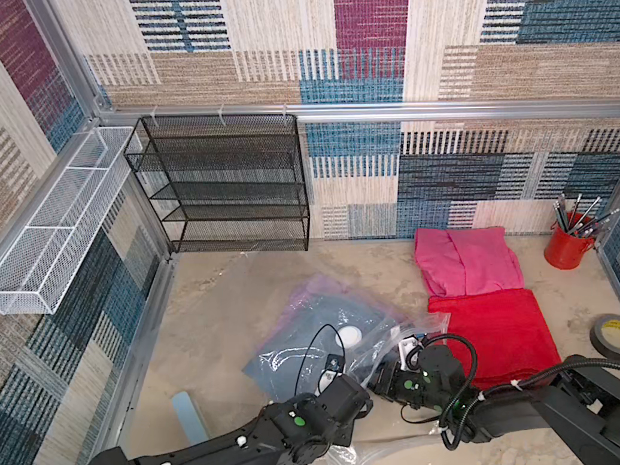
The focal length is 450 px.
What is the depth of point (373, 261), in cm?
118.8
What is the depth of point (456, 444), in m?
0.708
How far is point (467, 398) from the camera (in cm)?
74.3
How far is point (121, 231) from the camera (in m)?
1.063
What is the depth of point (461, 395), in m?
0.750
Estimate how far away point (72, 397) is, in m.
0.871
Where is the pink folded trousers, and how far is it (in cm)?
(456, 261), 110.6 cm
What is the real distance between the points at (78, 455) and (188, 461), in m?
0.566
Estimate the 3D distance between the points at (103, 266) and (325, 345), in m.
0.517
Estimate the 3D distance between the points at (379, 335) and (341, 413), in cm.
25.3
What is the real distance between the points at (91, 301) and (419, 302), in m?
0.714
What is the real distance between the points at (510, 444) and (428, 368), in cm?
30.0
